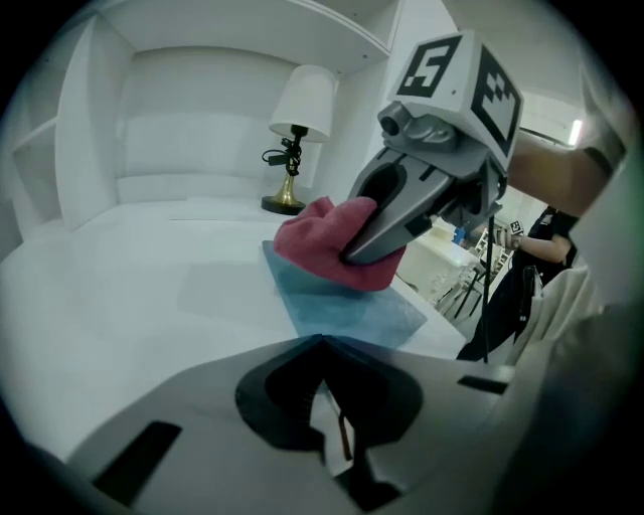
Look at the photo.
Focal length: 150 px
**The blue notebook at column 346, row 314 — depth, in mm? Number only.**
148

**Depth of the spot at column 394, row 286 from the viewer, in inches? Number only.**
9.0

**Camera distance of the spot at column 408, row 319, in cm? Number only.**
16.0

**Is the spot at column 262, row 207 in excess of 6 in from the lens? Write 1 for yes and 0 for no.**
1

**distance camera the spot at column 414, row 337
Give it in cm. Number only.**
14.2

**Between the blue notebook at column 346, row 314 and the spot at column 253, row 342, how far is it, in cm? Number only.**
9.1

